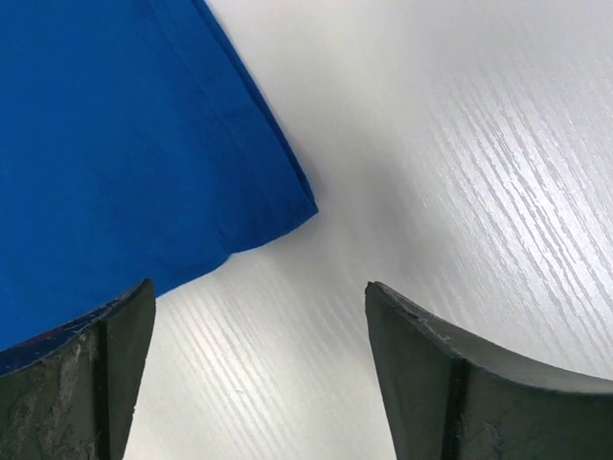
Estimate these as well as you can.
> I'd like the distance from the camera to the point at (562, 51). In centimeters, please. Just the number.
14.6
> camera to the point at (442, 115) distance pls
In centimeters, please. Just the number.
15.6
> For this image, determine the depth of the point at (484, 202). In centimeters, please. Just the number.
15.7
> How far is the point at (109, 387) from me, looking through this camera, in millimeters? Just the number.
100
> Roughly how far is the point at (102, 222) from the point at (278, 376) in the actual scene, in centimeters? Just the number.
11.1
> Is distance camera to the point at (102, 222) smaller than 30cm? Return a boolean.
True
